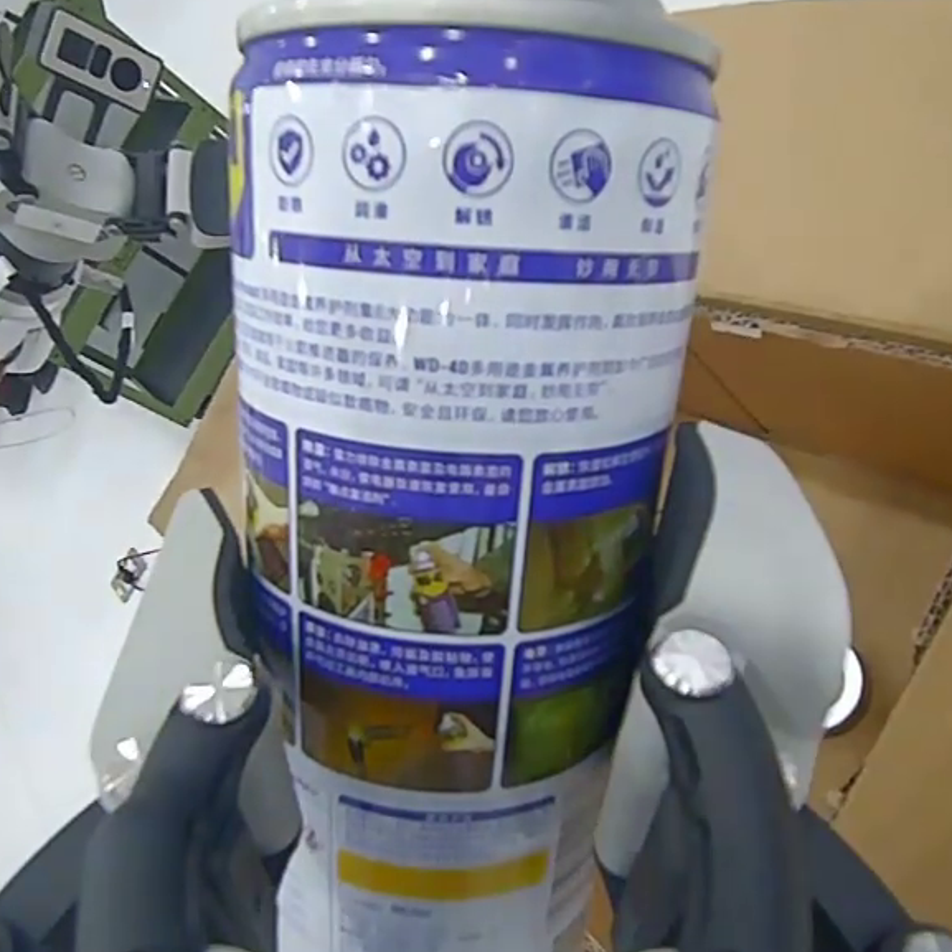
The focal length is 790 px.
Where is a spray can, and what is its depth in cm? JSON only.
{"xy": [474, 124], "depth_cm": 7.8}
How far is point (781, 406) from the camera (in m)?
0.38
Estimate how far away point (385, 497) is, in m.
0.09
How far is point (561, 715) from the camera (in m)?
0.10
